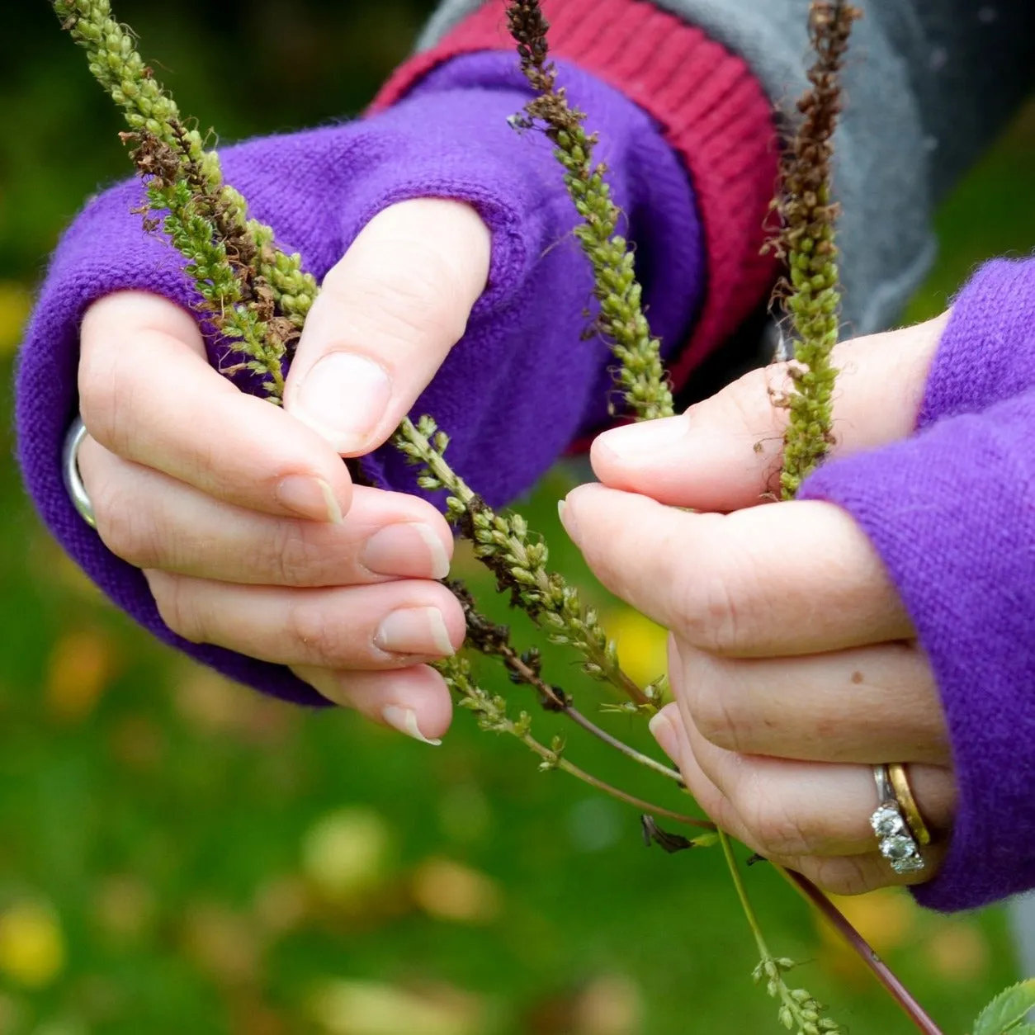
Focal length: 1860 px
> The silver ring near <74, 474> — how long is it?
1.9 cm.
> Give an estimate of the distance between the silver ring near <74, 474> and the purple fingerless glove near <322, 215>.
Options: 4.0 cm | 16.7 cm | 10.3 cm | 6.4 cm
6.4 cm
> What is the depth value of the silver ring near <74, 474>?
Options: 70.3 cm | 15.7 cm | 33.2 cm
33.2 cm
